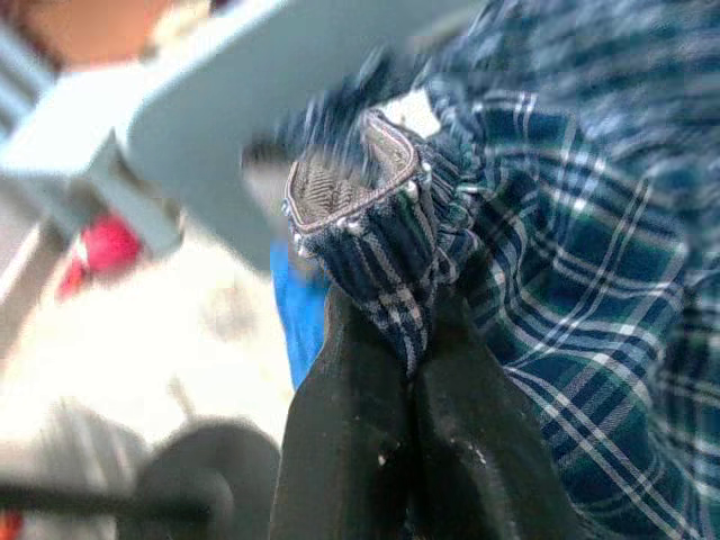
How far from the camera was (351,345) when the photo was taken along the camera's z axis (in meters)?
0.064

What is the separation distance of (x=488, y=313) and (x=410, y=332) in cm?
4.7

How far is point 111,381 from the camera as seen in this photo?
36.77 inches

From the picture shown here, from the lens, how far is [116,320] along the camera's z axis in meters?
1.003

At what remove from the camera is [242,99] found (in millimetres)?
288

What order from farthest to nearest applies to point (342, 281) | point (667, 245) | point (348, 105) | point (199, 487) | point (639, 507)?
point (199, 487), point (348, 105), point (667, 245), point (639, 507), point (342, 281)

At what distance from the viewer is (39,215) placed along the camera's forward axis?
42.81 inches

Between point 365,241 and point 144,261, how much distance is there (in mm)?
1126

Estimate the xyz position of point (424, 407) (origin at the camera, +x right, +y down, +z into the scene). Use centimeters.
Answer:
(0.8, 1.8, 6.1)

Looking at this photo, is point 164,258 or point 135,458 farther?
point 164,258

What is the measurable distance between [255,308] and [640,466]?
2.953 ft

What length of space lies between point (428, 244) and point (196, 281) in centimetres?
101.3

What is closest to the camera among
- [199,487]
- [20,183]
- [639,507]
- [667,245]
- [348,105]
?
[639,507]

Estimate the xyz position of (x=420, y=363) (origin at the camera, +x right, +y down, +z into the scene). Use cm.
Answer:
(0.8, 1.3, 6.5)

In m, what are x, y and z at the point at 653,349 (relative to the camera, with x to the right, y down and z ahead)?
(0.063, 0.017, 0.099)

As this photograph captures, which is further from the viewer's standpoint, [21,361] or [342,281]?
[21,361]

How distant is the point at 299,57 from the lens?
29.1 cm

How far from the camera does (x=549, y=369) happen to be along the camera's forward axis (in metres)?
0.098

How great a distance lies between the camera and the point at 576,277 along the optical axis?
4.52 inches

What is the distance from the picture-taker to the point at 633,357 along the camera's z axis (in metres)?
0.096

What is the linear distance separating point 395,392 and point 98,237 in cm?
111.9

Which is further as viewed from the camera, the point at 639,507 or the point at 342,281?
the point at 639,507
